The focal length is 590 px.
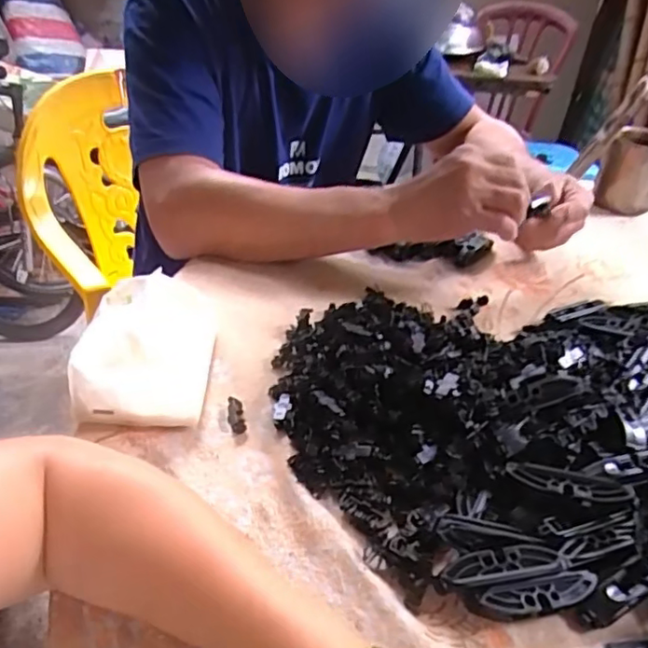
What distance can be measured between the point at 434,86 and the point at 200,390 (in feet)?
2.11

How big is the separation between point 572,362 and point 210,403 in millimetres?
283

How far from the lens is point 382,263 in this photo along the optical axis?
665 mm

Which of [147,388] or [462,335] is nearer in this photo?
[147,388]

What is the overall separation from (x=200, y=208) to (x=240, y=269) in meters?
0.07

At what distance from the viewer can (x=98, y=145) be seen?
1.15 metres

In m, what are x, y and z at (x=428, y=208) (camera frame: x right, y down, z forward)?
(0.096, -0.106, 0.595)

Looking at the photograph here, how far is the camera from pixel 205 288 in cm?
56.8

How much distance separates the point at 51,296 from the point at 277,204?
4.276ft

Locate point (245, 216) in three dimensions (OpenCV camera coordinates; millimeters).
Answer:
(-80, -102, 594)

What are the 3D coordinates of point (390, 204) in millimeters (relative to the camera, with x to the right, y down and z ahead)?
(60, -111, 601)

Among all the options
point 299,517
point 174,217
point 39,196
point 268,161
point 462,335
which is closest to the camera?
point 299,517

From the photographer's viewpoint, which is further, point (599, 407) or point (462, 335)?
point (462, 335)

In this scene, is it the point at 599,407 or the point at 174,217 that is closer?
the point at 599,407

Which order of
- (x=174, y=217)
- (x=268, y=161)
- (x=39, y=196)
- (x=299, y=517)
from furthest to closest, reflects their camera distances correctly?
(x=39, y=196) → (x=268, y=161) → (x=174, y=217) → (x=299, y=517)

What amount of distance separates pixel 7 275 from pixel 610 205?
4.741 feet

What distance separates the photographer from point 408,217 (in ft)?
1.97

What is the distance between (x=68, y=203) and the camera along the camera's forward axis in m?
1.69

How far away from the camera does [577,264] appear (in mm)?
716

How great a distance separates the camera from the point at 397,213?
60.2cm

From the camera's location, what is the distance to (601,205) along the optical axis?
0.87 meters

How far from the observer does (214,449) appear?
1.312 ft

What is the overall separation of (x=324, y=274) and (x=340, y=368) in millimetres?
219
